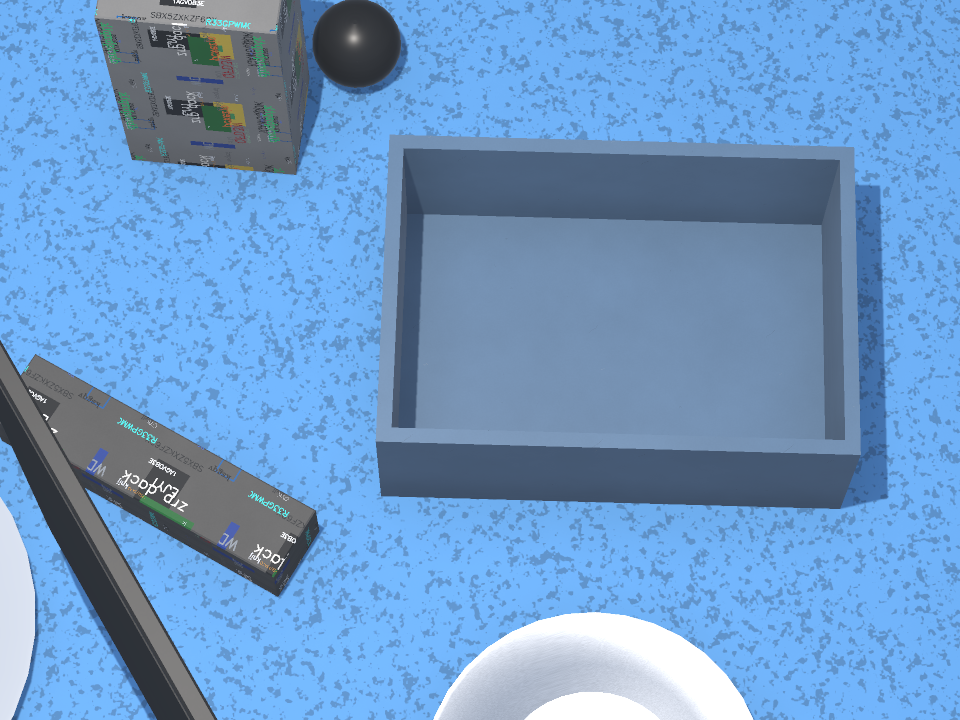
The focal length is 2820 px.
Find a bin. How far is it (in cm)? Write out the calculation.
Position in the image: (619, 322)
Edge pixels: (381, 315), (857, 328)
Span in pixels = √((857 - 381)² + (328 - 315)²) = 476 px
Physical span ≈ 25.1 cm
Depth = focal length × physical span / span in pixels = 2820 × 25.1 / 476 = 148.7 cm
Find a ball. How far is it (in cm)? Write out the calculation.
Position in the image: (356, 43)
Edge pixels: (312, 44), (400, 44)
Span in pixels = 400 - 312 = 88 px
Physical span ≈ 5.0 cm
Depth = focal length × physical span / span in pixels = 2820 × 5.0 / 88 = 160.2 cm
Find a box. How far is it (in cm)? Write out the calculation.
Position in the image: (173, 480)
Edge pixels: (134, 515), (180, 435)
Span in pixels = √((180 - 134)² + (515 - 435)²) = 92 px
Physical span ≈ 5.2 cm
Depth = focal length × physical span / span in pixels = 2820 × 5.2 / 92 = 159.4 cm
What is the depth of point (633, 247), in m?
1.597
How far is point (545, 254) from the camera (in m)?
1.596
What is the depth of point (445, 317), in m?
1.582
